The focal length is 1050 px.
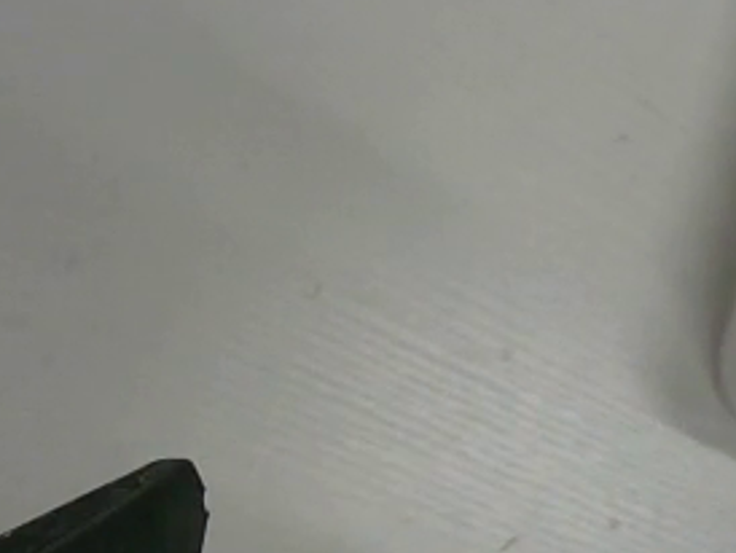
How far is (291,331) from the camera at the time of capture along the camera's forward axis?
9.37 inches

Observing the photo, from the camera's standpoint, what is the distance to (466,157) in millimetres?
258

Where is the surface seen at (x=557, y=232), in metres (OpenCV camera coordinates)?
(0.047, -0.011, 0.262)

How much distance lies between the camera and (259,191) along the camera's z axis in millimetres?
242

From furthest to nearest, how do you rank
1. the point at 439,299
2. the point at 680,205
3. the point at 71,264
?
the point at 680,205 > the point at 439,299 > the point at 71,264

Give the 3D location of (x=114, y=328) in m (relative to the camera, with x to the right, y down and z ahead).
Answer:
(-0.051, 0.011, 0.228)

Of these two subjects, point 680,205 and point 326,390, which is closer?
point 326,390

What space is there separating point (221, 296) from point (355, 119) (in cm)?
5.2

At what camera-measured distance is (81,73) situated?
23.6cm

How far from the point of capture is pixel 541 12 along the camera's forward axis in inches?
10.73

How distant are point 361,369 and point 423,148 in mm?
55

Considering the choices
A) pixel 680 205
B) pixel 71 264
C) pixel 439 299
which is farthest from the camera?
pixel 680 205

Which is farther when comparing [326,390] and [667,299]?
[667,299]

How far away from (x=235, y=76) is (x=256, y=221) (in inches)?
1.29

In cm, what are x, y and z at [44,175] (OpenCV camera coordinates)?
(-6.4, -2.0, 23.0)

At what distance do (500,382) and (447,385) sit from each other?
0.01 meters

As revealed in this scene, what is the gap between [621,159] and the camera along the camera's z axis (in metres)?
0.27

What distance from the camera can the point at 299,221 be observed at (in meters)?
0.24

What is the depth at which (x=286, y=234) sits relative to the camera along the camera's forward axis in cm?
24.2

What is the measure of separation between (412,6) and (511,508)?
0.403 ft

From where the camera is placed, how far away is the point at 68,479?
0.720 ft

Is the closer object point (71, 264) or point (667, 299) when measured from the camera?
point (71, 264)

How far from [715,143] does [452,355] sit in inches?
3.92
